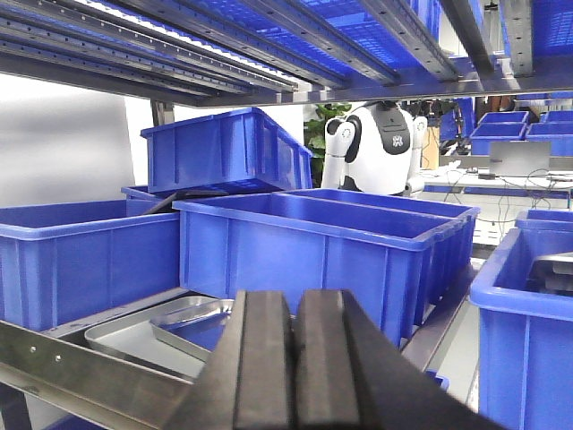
<question>Tell me which of the point at (39,252) and the point at (262,316) sits nearer to the lens.</question>
<answer>point at (262,316)</answer>
<question>The smaller tray @ (192,315): more than 0.3 m from the lens or not? Return a boolean.</question>
<answer>true</answer>
<question>I'd like to know which is nearer the camera: the wide tray @ (121,342) or the point at (374,63).</question>
<answer>wide tray @ (121,342)</answer>
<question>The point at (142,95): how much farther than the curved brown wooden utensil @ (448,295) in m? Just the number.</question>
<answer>not in this picture</answer>
<question>Distance between the point at (175,290) and the point at (383,82) please
In m, please. Just the number.</question>
<answer>0.700</answer>
